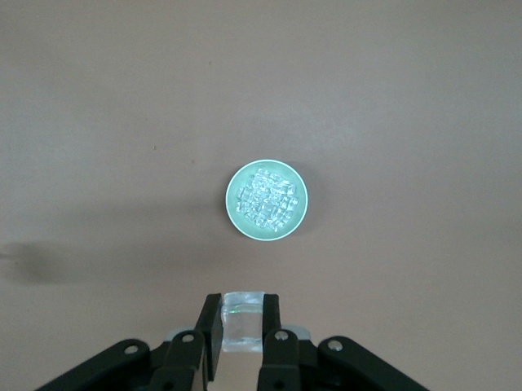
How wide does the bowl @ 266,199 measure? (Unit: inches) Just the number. 5
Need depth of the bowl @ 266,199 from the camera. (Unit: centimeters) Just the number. 55
